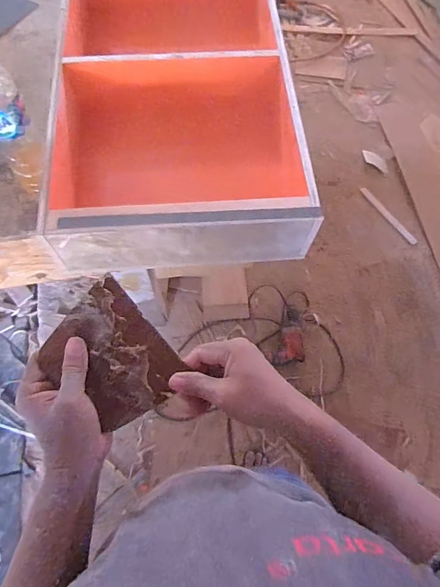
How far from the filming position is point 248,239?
28.71 inches

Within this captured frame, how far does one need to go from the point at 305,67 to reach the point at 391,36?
560 millimetres

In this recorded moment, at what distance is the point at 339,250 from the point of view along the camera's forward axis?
5.655 feet

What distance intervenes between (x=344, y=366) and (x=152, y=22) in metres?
1.322

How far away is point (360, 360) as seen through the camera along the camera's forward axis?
159.1 cm

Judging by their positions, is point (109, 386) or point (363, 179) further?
point (363, 179)

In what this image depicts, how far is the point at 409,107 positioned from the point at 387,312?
46.13 inches

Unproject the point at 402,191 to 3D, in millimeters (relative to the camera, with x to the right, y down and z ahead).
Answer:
(850, -473, 1837)

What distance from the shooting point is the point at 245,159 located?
39.26 inches

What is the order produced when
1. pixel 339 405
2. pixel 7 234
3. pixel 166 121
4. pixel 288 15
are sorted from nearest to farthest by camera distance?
pixel 7 234
pixel 166 121
pixel 339 405
pixel 288 15

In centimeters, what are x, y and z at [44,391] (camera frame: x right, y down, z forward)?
(-17.6, 9.8, 40.9)

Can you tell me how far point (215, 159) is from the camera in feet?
3.267

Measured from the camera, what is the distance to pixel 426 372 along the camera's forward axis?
156.4cm

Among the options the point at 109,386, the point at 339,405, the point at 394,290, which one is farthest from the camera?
the point at 394,290

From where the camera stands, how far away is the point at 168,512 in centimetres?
36.4

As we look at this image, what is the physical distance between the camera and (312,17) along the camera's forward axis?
91.96 inches

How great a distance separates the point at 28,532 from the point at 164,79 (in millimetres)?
872

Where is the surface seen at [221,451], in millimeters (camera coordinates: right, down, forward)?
(5, 566, 1461)

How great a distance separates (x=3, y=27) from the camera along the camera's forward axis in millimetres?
1126

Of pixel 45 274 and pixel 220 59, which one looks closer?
pixel 220 59

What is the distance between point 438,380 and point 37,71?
167.6cm

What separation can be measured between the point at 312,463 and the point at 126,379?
0.213m

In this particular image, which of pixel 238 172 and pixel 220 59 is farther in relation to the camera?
pixel 238 172
